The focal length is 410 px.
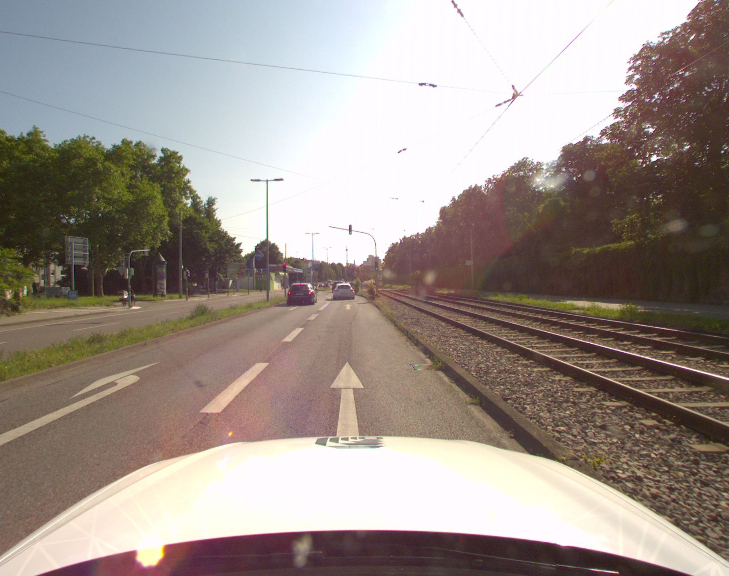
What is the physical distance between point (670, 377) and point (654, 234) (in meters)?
17.6

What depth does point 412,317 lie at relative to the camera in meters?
17.9

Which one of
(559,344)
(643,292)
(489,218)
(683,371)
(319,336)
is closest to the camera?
(683,371)

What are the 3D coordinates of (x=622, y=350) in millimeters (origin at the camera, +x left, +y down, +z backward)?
(-5418, 1290, -9092)

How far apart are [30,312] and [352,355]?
90.0 feet

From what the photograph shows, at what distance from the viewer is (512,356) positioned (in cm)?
852

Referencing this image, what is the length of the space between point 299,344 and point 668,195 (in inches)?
711

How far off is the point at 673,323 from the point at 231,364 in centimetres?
1202

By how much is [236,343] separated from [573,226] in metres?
32.0

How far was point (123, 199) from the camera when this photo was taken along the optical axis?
47.3 m

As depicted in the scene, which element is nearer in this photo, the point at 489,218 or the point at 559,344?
the point at 559,344

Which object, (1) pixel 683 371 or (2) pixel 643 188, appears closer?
(1) pixel 683 371

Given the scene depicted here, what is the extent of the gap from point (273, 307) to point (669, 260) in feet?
69.1

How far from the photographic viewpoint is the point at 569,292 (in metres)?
27.7

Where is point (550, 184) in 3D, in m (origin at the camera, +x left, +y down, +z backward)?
(-18.82, -10.45, -43.14)

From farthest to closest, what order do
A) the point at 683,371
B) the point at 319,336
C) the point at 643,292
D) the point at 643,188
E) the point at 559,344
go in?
the point at 643,292, the point at 643,188, the point at 319,336, the point at 559,344, the point at 683,371

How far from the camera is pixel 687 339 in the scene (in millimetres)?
10227

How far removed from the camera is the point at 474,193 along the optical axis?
44.7 meters

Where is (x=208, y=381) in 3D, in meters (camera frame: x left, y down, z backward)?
(2.53, 1.48, -6.57)

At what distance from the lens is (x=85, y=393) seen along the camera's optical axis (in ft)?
19.5

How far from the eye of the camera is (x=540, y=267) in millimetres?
31383

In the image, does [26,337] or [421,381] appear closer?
[421,381]

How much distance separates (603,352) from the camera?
333 inches
